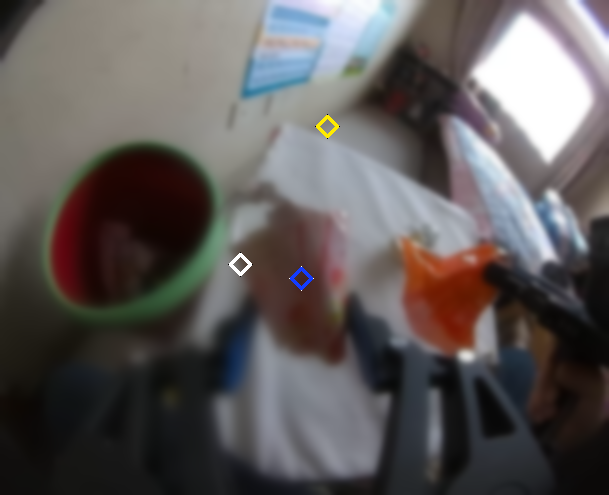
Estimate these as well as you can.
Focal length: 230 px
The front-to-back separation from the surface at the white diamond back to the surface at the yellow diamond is 130 cm.
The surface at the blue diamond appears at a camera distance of 11 cm.
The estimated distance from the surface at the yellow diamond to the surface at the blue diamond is 152 cm.
